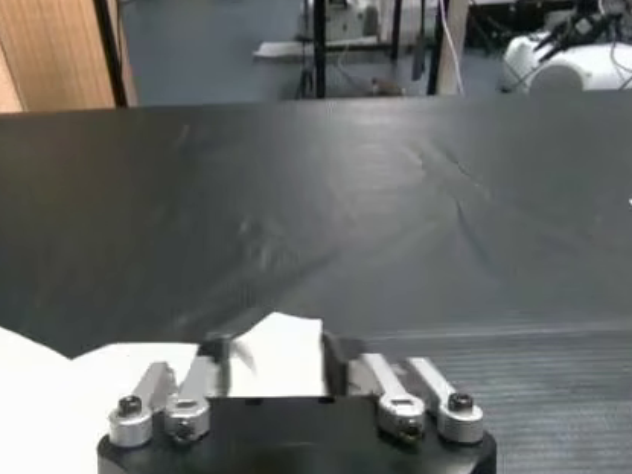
Length of the straight line joining the spot at x=282, y=127 and the T-shirt near x=274, y=354 (centimeters)? -> 23.5
Length of the straight line joining the spot at x=221, y=211 and the spot at x=401, y=67 (centimeters)? -> 297.1
Length of the straight line joining the spot at x=413, y=44 and the spot at x=276, y=51 (centimeters)? -> 91.9
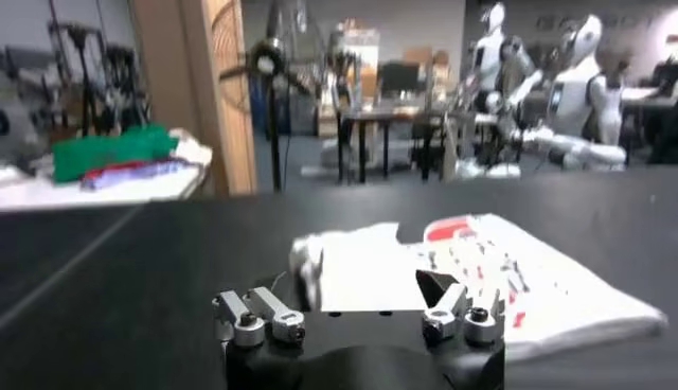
Length of the straight line joining the spot at x=583, y=43 and the spot at x=636, y=45 (centimeters)? -> 682.8
Length of the straight line joining the spot at x=564, y=144 and the spot at x=509, y=65 (centimeters)? -> 133.9
Length of the straight line joining the spot at x=370, y=53 and the spot at x=428, y=200 (centimeters)? -> 660.5
